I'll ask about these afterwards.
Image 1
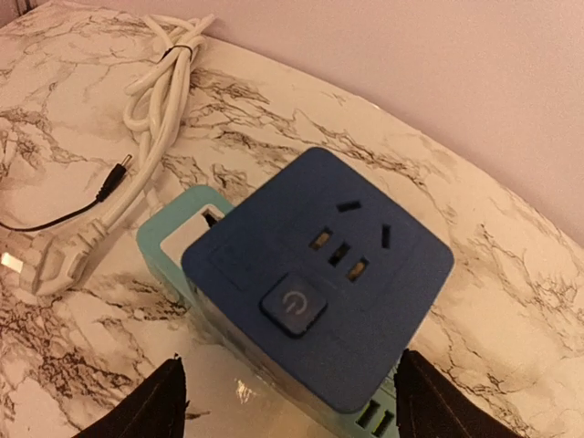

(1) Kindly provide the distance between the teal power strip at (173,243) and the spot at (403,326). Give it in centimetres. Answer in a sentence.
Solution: The Euclidean distance from the teal power strip at (173,243) to the spot at (403,326) measures 10.5 centimetres.
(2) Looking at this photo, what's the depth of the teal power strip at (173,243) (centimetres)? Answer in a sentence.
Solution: From where the picture was taken, the teal power strip at (173,243) is about 13.8 centimetres away.
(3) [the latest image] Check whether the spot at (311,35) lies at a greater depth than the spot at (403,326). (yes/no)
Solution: yes
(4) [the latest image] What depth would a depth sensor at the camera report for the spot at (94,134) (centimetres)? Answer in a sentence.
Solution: The range from the camera to the spot at (94,134) is 19.8 centimetres.
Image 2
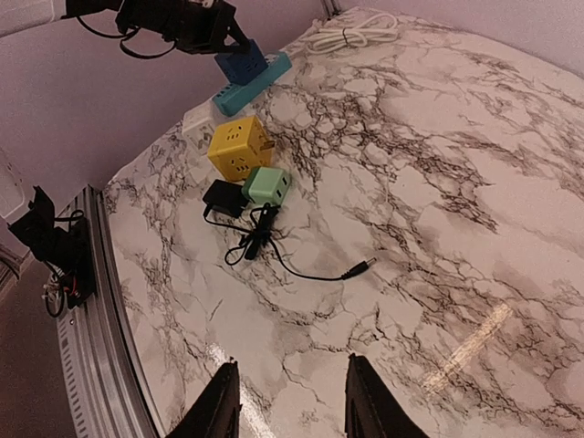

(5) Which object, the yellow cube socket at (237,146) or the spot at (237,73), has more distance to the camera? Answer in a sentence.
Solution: Comparing the spot at (237,73) and the yellow cube socket at (237,146), the more distant object is the spot at (237,73).
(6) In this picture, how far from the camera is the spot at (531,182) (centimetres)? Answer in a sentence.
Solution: The depth of the spot at (531,182) is 25.6 centimetres.
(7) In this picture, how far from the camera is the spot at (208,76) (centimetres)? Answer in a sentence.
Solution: The spot at (208,76) appears at a camera distance of 65.1 centimetres.
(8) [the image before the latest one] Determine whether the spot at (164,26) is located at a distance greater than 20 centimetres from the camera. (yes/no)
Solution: yes
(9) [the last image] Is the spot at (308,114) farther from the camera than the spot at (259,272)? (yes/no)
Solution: yes
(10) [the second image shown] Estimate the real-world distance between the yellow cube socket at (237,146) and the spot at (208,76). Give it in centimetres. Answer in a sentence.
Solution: The segment joining the yellow cube socket at (237,146) and the spot at (208,76) has a length of 38.8 centimetres.
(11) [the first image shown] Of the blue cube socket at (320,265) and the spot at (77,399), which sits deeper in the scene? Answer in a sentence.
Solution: Comparing the blue cube socket at (320,265) with the spot at (77,399), the object at greater depth is the spot at (77,399).
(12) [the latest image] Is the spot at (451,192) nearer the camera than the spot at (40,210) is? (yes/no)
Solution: yes
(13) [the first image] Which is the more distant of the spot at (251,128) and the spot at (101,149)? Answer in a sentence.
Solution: Of the two, the spot at (251,128) and the spot at (101,149), the farther is the spot at (251,128).
